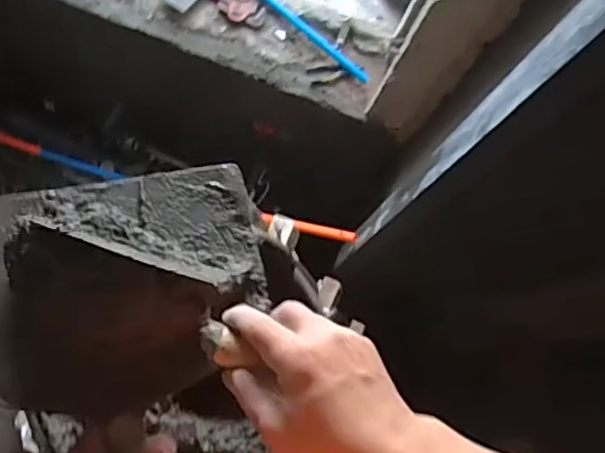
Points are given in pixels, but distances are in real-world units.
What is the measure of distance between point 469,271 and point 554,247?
204 mm

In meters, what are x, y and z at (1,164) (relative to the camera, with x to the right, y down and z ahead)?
(-1.151, -0.232, 2.195)

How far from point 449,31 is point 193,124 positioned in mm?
1113

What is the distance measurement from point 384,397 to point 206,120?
1713 millimetres

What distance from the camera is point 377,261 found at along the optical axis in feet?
4.957

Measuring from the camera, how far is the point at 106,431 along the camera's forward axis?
0.444 meters

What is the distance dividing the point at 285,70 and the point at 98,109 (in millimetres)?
825

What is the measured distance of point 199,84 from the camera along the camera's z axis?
1.934m

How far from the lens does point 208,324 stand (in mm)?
425

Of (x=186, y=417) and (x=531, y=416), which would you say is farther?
(x=531, y=416)

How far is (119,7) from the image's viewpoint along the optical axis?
1505 mm

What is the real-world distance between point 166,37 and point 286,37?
0.314 meters

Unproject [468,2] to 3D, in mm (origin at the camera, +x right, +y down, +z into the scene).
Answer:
(275, -377, 1025)

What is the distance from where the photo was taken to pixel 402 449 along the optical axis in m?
0.363

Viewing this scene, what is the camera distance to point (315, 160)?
6.026 feet

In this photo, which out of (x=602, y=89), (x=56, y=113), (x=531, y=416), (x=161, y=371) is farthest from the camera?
(x=56, y=113)

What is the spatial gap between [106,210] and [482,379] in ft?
3.595

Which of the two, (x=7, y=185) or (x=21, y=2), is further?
(x=7, y=185)

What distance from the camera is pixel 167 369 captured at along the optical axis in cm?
48.2

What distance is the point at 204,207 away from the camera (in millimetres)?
512

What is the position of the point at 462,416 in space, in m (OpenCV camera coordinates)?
(0.334, 0.399, 1.437)

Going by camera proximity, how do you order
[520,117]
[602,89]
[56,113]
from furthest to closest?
1. [56,113]
2. [520,117]
3. [602,89]

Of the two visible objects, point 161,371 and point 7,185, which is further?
point 7,185
